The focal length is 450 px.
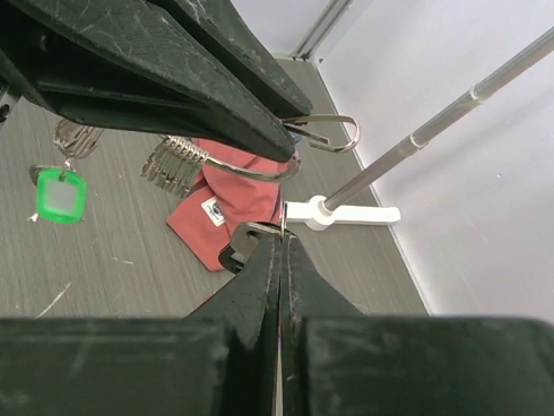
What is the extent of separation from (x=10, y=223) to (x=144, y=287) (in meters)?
0.18

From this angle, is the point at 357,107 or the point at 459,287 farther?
the point at 357,107

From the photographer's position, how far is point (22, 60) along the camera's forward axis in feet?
0.35

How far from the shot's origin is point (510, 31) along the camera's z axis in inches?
26.05

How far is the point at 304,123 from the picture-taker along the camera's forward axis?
0.501 ft

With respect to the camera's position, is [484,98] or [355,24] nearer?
[484,98]

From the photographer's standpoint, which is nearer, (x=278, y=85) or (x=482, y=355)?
(x=482, y=355)

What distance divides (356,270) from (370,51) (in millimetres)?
445

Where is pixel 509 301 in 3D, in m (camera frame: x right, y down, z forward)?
(0.377, 0.151, 0.714)

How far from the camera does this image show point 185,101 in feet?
0.42

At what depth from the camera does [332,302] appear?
0.287ft

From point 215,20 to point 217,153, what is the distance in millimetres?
527

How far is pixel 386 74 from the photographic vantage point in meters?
0.86

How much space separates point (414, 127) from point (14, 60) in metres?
0.80

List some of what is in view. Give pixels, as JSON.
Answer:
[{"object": "dark tag", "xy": [237, 249]}, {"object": "green tag", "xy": [59, 196]}, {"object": "keyring", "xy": [314, 144]}]

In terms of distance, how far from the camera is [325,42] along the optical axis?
992mm

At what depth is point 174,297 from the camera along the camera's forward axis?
0.60m

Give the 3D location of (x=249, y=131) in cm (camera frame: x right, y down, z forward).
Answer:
(-0.8, -2.3, 13.5)
